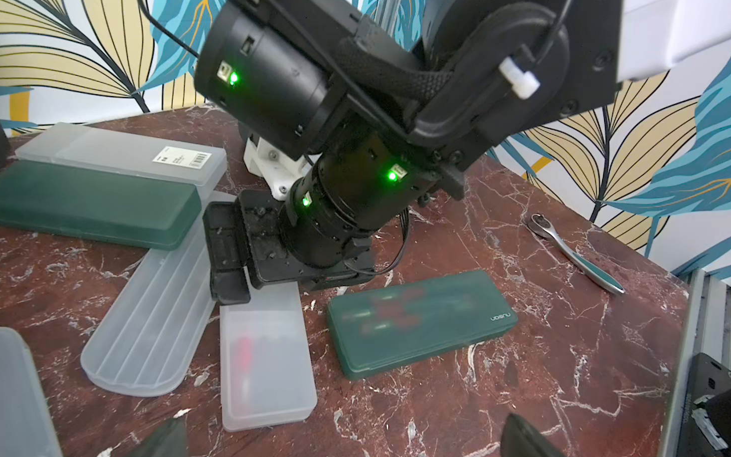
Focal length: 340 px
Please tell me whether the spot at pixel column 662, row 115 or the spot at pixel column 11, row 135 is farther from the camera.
The spot at pixel column 662, row 115
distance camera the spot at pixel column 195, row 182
36.0 centimeters
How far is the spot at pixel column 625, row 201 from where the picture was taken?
62.5 centimeters
